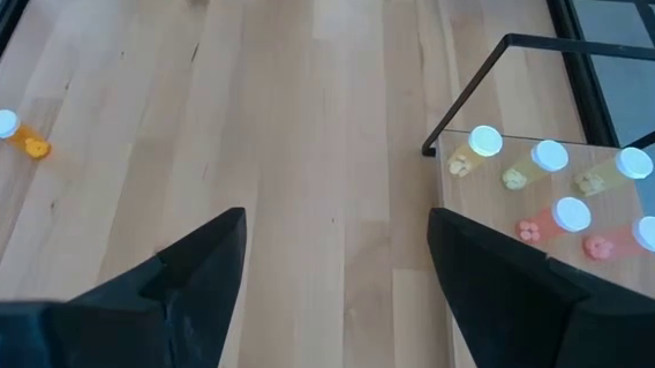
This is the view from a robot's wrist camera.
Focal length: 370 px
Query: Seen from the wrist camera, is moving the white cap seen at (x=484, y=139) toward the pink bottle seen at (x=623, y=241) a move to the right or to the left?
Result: right
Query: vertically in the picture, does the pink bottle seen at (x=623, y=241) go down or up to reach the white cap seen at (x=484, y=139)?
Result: up
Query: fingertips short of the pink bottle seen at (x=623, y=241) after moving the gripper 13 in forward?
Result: No
